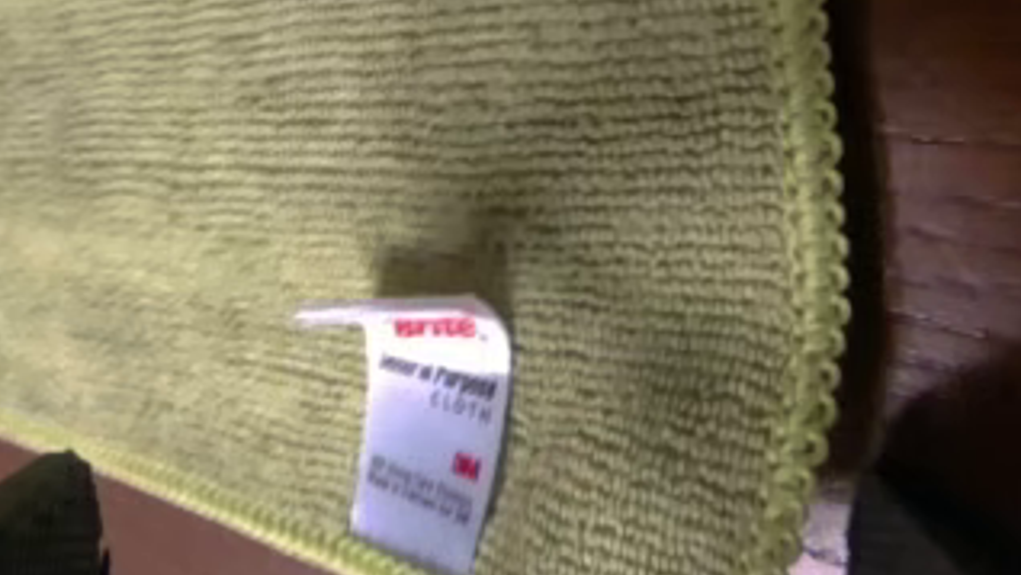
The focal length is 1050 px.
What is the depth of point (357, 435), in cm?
12.9
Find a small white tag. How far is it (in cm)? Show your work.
Position in the image: (435, 335)
Opposite edges: (402, 300), (402, 554)
Size in pixels = 554 − 300 = 254 px
Physical size ≈ 3.0 cm
Depth = focal length × physical size / size in pixels = 1050 × 3.0 / 254 = 12.4 cm
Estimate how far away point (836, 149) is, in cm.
9.1
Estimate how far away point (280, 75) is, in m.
0.13
